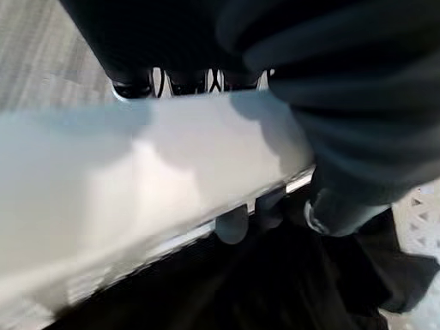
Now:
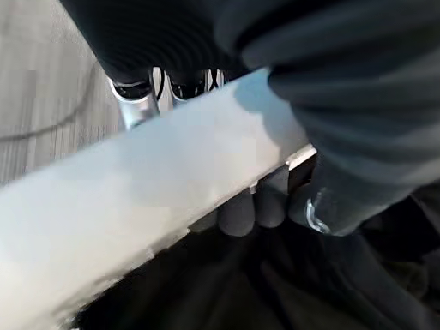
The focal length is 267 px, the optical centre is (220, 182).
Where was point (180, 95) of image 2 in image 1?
on the gripper
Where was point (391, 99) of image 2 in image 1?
on the gripper
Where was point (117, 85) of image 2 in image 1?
on the gripper
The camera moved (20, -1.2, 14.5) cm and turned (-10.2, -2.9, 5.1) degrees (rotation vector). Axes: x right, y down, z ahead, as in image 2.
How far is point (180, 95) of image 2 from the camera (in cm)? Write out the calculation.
In image 1: it moves with the camera, so can't triangulate
Estimated depth ≈ 11.7 cm
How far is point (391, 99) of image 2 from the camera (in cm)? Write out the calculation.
In image 1: it moves with the camera, so can't triangulate
Estimated depth ≈ 4.8 cm
